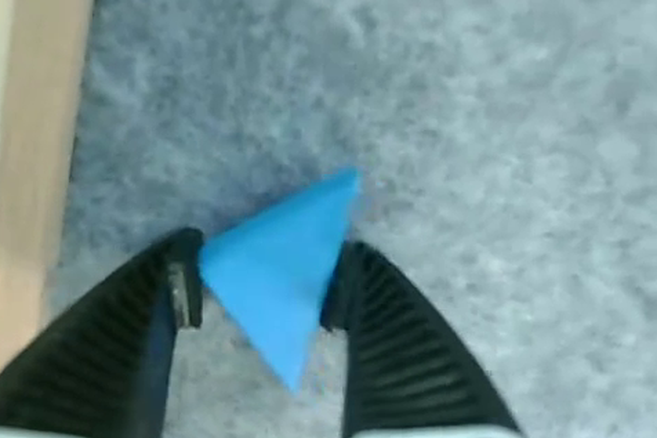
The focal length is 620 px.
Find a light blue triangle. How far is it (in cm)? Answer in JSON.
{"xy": [267, 270], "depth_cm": 10.7}
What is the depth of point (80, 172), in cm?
11.4
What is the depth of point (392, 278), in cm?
10.6
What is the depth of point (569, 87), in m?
0.109
